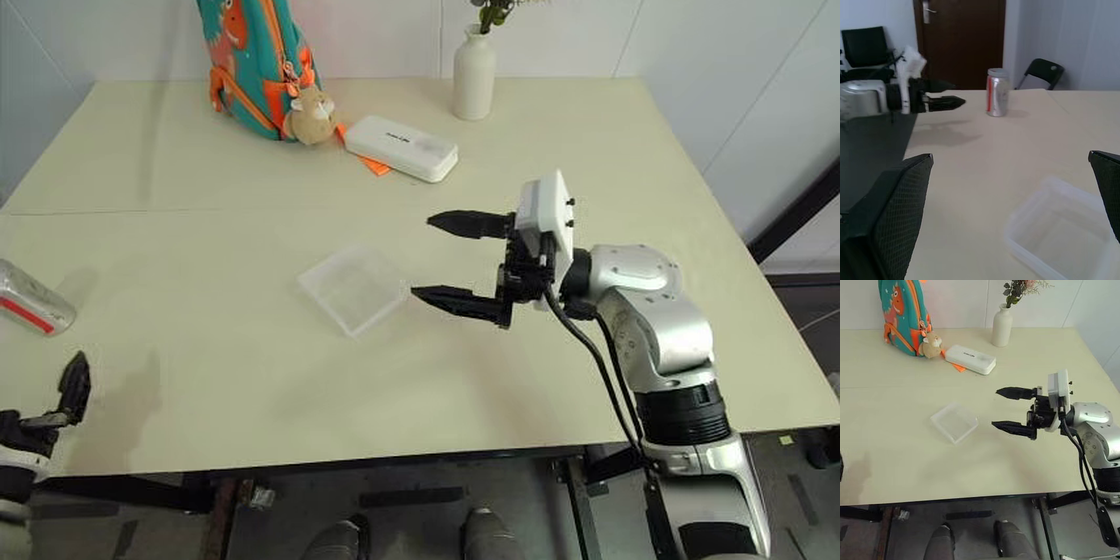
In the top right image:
From the camera, how far is the spot at pixel (x=888, y=181)?
roughly 7.3 centimeters

From the camera, how far is the spot at pixel (x=1028, y=250)?
roughly 25.3 centimeters

From the camera, how far is the spot at pixel (x=1031, y=257)?
roughly 23.9 centimeters

From the camera, how far is the spot at pixel (x=1016, y=262)?
roughly 24.1 centimeters

